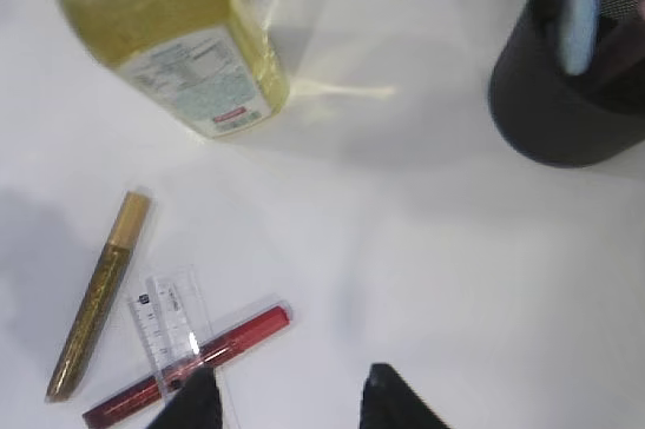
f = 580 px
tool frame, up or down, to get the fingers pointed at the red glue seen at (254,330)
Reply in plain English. To aim directly at the red glue seen at (254,330), the end effector must shift, in its own frame, down.
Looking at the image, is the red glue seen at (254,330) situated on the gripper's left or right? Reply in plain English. The red glue seen at (254,330) is positioned to the gripper's left.
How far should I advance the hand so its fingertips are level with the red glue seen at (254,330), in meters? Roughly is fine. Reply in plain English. Moving straight along its axis, the tool tip reaches the level of the red glue seen at (254,330) after 0.17m.
